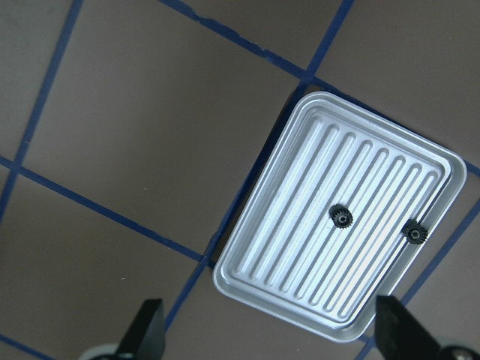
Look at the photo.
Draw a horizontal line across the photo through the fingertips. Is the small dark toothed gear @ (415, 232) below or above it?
above
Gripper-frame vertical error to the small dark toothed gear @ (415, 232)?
down 26 mm
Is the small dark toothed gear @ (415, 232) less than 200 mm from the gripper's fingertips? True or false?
false
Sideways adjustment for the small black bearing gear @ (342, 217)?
right 101 mm
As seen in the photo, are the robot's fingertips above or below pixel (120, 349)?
above
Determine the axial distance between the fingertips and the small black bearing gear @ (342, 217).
approximately 235 mm
